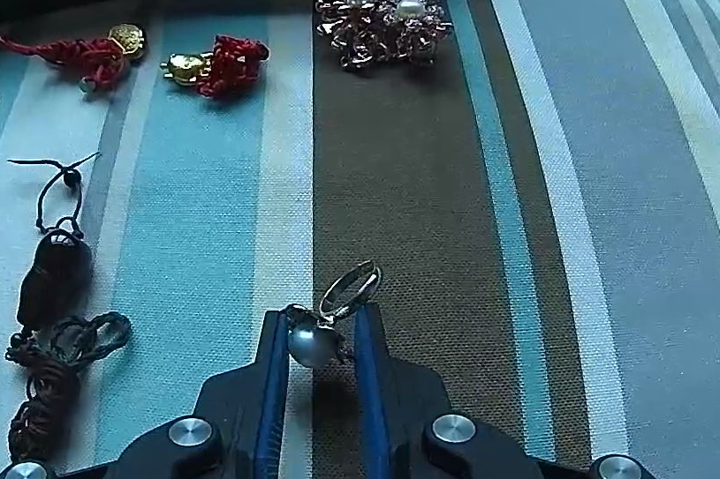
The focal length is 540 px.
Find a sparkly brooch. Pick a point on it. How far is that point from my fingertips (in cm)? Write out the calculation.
Where the fingertips would meet: at (325, 343), depth: about 12.9 cm
Sparkly brooch: at (401, 22), depth: about 16.6 cm
Forward = object depth - fingertip depth = 16.6 - 12.9 = 3.7 cm
Right of the fingertips: about 2.5 cm
Down from the fingertips: about -9.2 cm
Straight-line distance = sqrt(forward^2 + right^2 + down^2) = sqrt(3.7^2 + 2.5^2 + (-9.2)^2) = 10.2 cm
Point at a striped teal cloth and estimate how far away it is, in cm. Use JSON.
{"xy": [695, 209], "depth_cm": 13.6}
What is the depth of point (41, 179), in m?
0.171
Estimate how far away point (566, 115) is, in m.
0.158
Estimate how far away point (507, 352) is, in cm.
12.4
